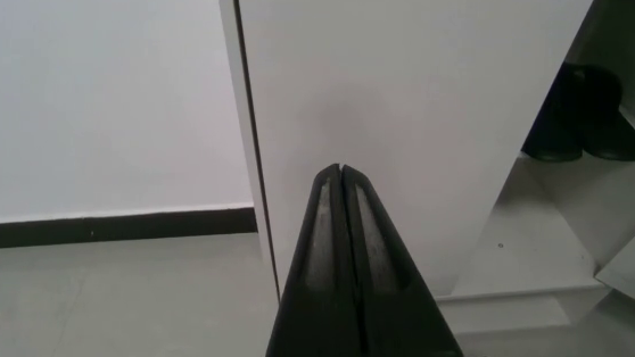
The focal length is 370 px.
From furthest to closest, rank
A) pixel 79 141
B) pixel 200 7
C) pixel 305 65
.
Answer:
pixel 79 141 > pixel 200 7 > pixel 305 65

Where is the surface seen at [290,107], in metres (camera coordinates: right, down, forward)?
(-0.020, -0.052, 0.275)

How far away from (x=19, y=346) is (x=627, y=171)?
0.96m

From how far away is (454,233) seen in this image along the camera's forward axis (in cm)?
40.7

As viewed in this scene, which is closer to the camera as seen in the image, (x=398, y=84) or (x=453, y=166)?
(x=398, y=84)

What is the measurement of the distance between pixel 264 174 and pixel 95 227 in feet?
1.89

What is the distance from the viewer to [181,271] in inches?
27.52

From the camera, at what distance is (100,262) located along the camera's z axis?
2.340ft

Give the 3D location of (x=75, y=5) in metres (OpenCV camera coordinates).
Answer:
(-0.307, -0.220, 0.473)

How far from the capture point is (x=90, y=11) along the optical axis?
0.48m

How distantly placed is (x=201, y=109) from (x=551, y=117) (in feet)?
1.57

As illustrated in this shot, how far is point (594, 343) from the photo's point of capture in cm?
61.5

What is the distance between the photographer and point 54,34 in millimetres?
493

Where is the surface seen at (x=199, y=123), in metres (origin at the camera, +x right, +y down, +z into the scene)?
(-0.189, -0.088, 0.598)

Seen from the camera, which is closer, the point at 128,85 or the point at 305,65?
the point at 305,65

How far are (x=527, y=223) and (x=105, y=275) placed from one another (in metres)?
0.76

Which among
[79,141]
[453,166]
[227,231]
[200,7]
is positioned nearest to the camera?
[453,166]

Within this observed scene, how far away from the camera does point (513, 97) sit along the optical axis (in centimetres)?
29.6

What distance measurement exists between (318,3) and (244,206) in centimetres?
53.5

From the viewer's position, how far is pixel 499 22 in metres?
0.25

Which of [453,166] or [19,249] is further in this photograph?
[19,249]

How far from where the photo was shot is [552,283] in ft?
1.75

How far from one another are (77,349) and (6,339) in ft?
0.43
